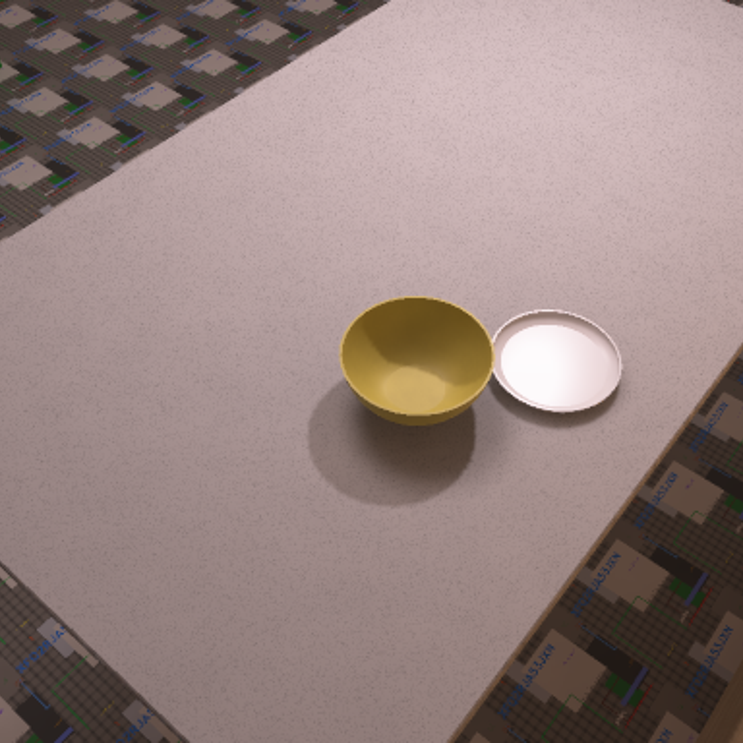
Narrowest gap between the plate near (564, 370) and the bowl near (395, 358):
0.025 m
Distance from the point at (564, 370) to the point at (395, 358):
0.200 m
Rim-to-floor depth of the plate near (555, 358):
0.011 m
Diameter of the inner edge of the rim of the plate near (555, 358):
0.151 m
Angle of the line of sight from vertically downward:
39°
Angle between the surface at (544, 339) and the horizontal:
0°
